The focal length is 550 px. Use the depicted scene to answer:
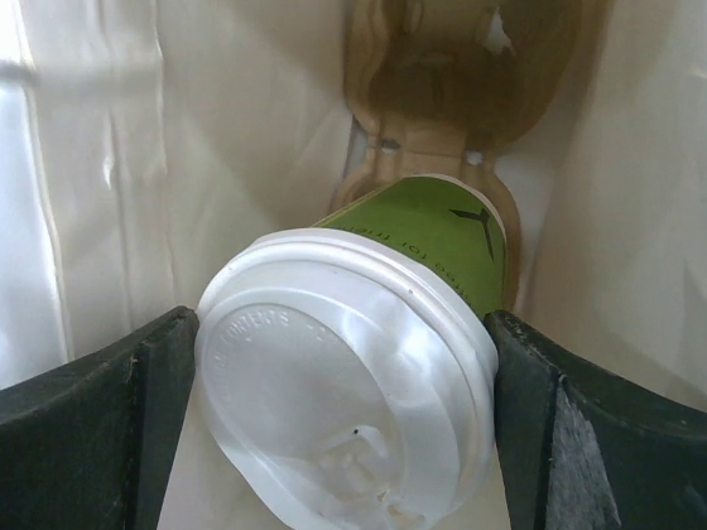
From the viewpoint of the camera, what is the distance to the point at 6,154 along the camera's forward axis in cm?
10.9

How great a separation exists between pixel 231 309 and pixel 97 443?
0.04m

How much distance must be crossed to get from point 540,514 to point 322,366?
52mm

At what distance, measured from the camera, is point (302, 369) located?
123mm

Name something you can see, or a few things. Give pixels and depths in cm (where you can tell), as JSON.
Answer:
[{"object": "cardboard cup carrier", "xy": [465, 51]}, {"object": "white sip lid", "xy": [337, 390], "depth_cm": 12.1}, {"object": "green-walled cup", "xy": [431, 232], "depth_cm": 14.8}]

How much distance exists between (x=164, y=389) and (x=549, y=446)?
81 millimetres

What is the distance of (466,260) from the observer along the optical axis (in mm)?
150

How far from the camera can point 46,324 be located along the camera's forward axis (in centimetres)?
11.7

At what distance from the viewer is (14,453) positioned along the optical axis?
2.77 inches

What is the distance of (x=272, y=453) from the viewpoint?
0.14m

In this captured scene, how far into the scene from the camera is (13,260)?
114 mm

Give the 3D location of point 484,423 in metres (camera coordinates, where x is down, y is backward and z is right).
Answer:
(0.035, -0.121, 0.029)

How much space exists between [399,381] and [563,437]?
0.04 m

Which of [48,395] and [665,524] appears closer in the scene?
[665,524]

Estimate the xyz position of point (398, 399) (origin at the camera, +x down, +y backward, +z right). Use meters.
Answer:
(0.028, -0.115, 0.009)

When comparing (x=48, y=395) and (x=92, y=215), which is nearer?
(x=48, y=395)

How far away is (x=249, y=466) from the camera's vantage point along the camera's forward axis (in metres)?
0.14

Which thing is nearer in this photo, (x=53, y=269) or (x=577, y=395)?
(x=577, y=395)
